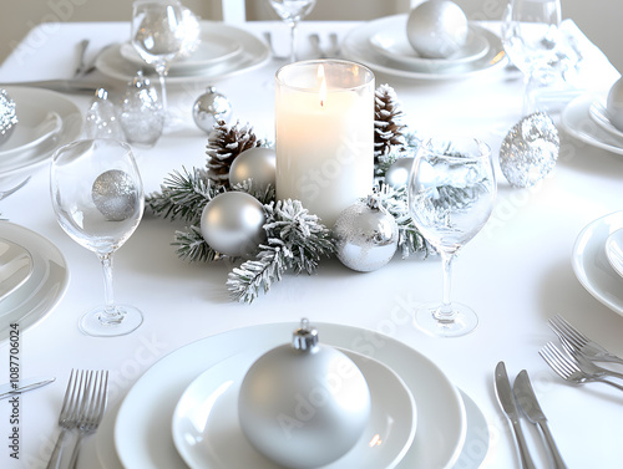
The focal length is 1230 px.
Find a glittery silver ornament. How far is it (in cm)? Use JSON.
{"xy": [365, 235], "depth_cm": 124.1}
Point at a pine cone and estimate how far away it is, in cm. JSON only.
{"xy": [386, 121], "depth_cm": 142.2}
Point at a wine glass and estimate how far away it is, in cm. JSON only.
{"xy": [450, 215], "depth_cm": 115.5}
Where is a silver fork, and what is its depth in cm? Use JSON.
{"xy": [91, 409], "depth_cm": 106.9}
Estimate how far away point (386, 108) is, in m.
1.42
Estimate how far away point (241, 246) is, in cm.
126.5
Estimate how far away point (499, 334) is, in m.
1.17
